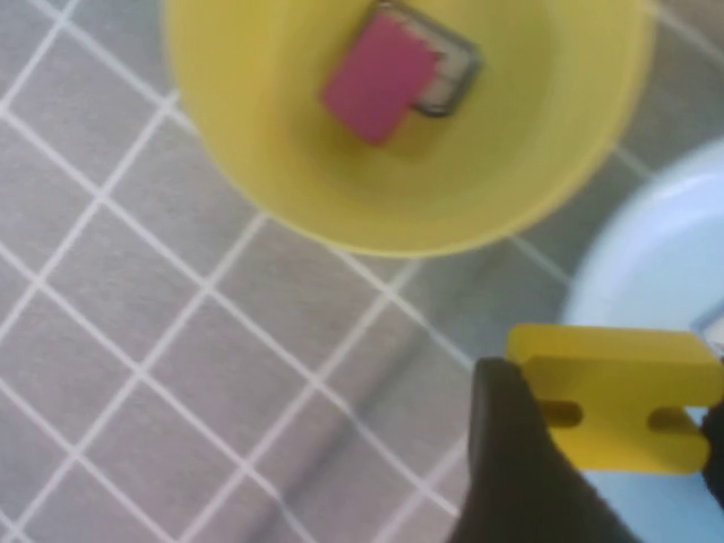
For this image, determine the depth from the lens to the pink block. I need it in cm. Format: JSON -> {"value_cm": 20.3}
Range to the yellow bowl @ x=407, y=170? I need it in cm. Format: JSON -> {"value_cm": 21.2}
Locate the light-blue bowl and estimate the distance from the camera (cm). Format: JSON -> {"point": [656, 250], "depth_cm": 19.9}
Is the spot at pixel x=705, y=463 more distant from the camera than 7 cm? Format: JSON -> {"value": true}
